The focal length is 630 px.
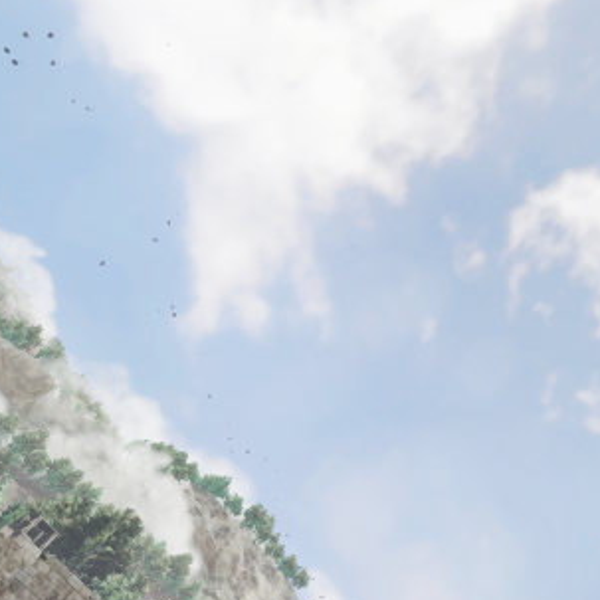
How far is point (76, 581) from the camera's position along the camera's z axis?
29.7m

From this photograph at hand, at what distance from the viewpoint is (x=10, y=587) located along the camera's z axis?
2856 cm

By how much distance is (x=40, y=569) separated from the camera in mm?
29258

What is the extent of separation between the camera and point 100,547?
72.1 metres

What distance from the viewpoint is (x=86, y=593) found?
29.8 meters

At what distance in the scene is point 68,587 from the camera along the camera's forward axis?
29540 mm

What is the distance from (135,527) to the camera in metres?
73.7

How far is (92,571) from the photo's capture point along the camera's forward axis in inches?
2776
